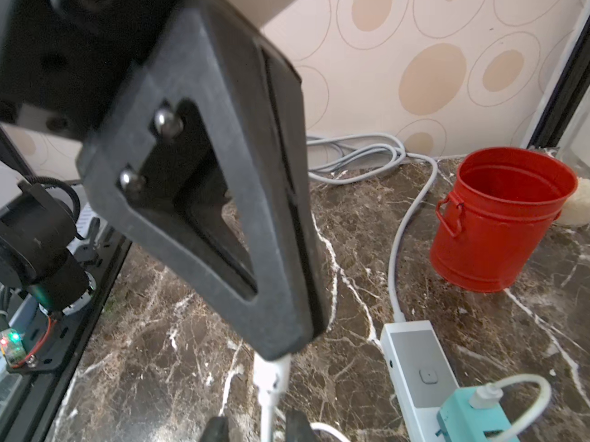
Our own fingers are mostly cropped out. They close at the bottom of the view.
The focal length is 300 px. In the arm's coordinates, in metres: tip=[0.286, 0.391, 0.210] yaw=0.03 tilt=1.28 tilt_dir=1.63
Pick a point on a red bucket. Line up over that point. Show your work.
Red bucket: at (503, 216)
Going straight down, the gripper lands at: (257, 429)
Offset right in the picture ≈ 0.216 m
Offset up in the picture ≈ 0.192 m
Picture right, in the arm's axes = (cos(yaw), sin(yaw)) = (cos(0.03), sin(0.03)) = (1.000, 0.030)
Picture up, in the arm's axes = (-sin(yaw), cos(yaw)) = (-0.030, 1.000)
Move = offset right · picture right + offset up · picture up = 0.216 · (1.000, 0.030) + 0.192 · (-0.030, 1.000) = (0.210, 0.198) m
Goal = tip + move = (0.286, 0.391) + (0.210, 0.198) = (0.496, 0.589) m
Length of the move = √(0.210² + 0.198²) = 0.289 m
Already lined up (within 0.02 m)? 0.289 ≥ 0.02, so no
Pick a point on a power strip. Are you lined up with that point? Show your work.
Power strip: at (421, 375)
Going straight down, the gripper lands at: (257, 429)
Offset right in the picture ≈ 0.122 m
Offset up in the picture ≈ 0.089 m
Picture right, in the arm's axes = (cos(yaw), sin(yaw)) = (cos(0.03), sin(0.03)) = (1.000, 0.030)
Picture up, in the arm's axes = (-sin(yaw), cos(yaw)) = (-0.030, 1.000)
Move = offset right · picture right + offset up · picture up = 0.122 · (1.000, 0.030) + 0.089 · (-0.030, 1.000) = (0.119, 0.093) m
Goal = tip + move = (0.286, 0.391) + (0.119, 0.093) = (0.405, 0.484) m
Length of the move = √(0.119² + 0.093²) = 0.151 m
Lined up (within 0.02 m)? 0.151 ≥ 0.02, so no
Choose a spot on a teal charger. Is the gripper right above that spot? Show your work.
Teal charger: at (470, 425)
Going straight down, the gripper lands at: (257, 429)
Offset right in the picture ≈ 0.122 m
Offset up in the picture ≈ 0.037 m
Picture right, in the arm's axes = (cos(yaw), sin(yaw)) = (cos(0.03), sin(0.03)) = (1.000, 0.030)
Picture up, in the arm's axes = (-sin(yaw), cos(yaw)) = (-0.030, 1.000)
Move = offset right · picture right + offset up · picture up = 0.122 · (1.000, 0.030) + 0.037 · (-0.030, 1.000) = (0.121, 0.041) m
Goal = tip + move = (0.286, 0.391) + (0.121, 0.041) = (0.407, 0.432) m
Length of the move = √(0.121² + 0.041²) = 0.128 m
Lined up (within 0.02 m)? 0.128 ≥ 0.02, so no
